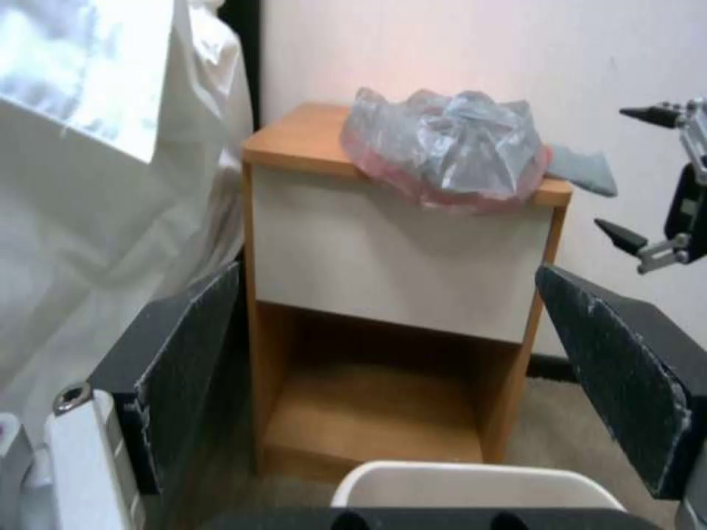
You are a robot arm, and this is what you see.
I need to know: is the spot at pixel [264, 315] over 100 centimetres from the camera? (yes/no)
No

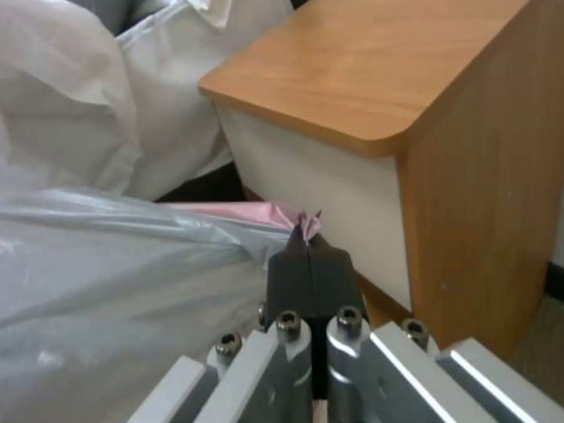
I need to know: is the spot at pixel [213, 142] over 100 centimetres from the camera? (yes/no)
No

